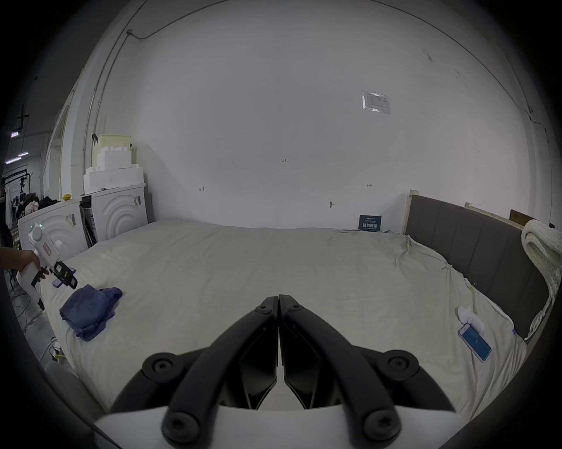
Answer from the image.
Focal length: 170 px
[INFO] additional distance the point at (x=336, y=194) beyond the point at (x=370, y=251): 34 cm.
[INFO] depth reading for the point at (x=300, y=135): 102 cm.
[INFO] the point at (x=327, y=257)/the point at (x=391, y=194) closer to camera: The point at (x=327, y=257).
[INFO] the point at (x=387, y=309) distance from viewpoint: 39 cm.
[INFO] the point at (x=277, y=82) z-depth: 91 cm.
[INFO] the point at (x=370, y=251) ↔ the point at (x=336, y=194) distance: 49 cm.
